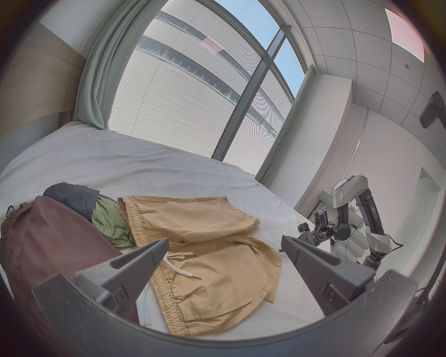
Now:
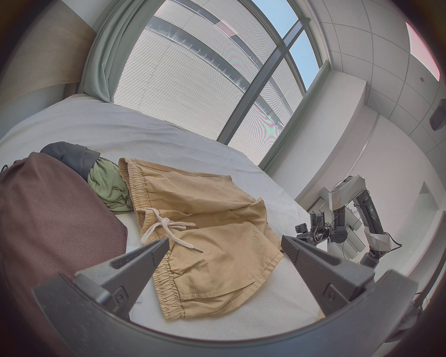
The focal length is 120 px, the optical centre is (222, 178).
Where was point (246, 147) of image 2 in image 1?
[242, 158]
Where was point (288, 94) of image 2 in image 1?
[278, 102]
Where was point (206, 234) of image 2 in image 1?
[204, 262]
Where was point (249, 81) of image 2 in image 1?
[239, 94]
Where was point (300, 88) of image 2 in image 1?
[287, 96]
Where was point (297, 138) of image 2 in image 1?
[291, 146]
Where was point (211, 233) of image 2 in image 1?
[208, 259]
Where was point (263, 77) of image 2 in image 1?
[253, 88]
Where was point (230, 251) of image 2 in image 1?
[227, 274]
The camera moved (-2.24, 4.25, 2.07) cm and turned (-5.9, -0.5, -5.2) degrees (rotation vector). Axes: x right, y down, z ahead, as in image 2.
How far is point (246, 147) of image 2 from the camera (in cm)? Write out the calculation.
In image 1: (242, 158)
Lens distortion: small
Without the rotation = (242, 158) rotated by (5.9, 0.5, 5.2) degrees = (246, 147)
Shift in x = 246 - 246 = 0 px, too small to triangulate
Estimated depth ≈ 181.1 cm
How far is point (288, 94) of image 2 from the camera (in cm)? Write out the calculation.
In image 1: (278, 102)
Lens distortion: too large to triangulate
Estimated depth ≈ 156.4 cm
